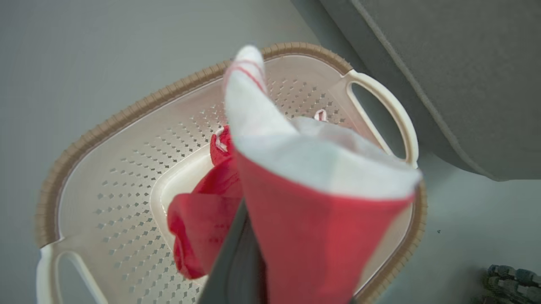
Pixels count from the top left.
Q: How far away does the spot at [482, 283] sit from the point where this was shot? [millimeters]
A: About 358 mm from the camera.
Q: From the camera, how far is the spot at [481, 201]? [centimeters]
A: It's about 38.8 cm away.
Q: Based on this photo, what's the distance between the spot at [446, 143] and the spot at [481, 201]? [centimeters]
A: That's roughly 23.7 cm.
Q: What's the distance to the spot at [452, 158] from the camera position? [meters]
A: Somewhere near 0.282 m.
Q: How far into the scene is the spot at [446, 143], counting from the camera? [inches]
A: About 10.8 in.
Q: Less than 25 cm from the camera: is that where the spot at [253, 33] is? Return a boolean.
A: false
